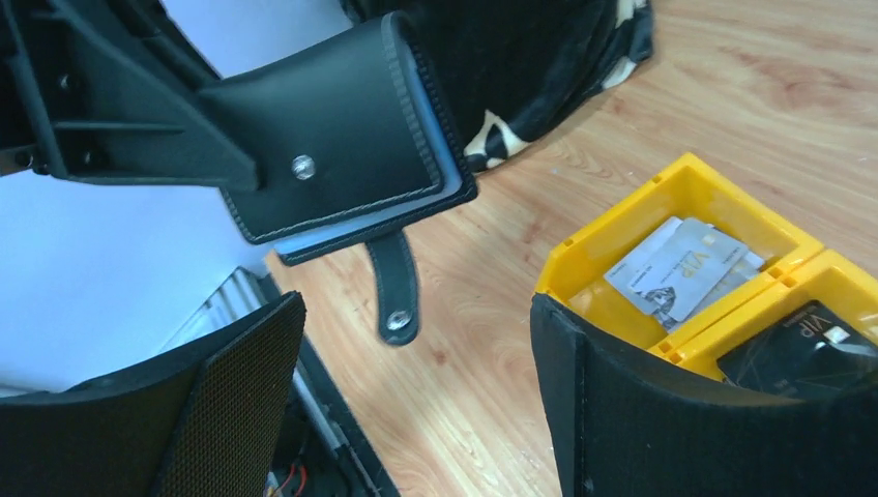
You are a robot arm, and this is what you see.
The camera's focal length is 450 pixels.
Question: If the two vertical halves of the frame changed places, would the black card seen at (809, 356) be found to the left of the centre line?
Answer: Yes.

Question: To shove the yellow tray seen at (686, 192) toward the middle of the image, which side of it do you press on, left or right?
Answer: Right.

Question: If you read the photo like a line of Hebrew text, does the yellow tray seen at (686, 192) come after or before the middle?
Answer: Before.

